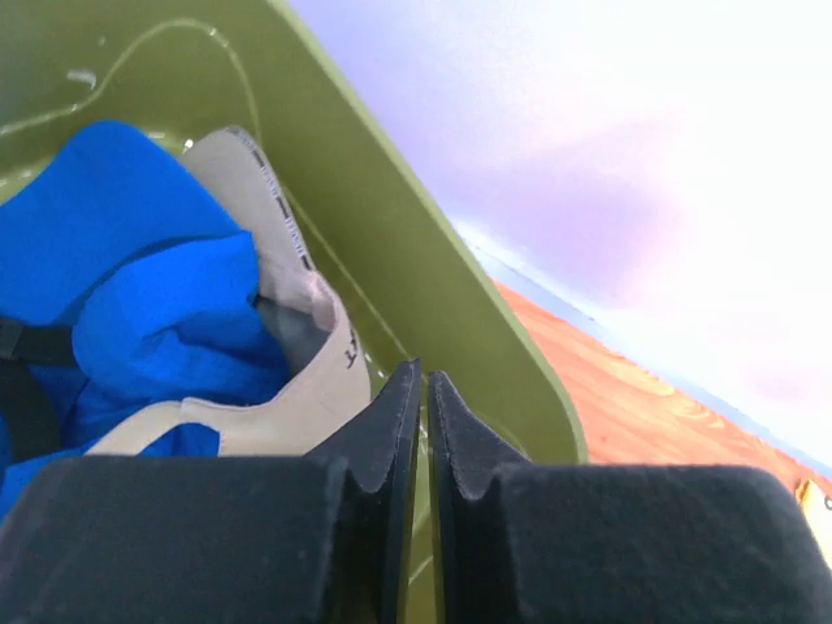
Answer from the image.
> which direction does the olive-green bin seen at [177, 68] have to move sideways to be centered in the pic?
Right.
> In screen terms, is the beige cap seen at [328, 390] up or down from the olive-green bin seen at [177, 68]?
Down.
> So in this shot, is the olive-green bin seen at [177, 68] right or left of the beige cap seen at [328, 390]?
Left.
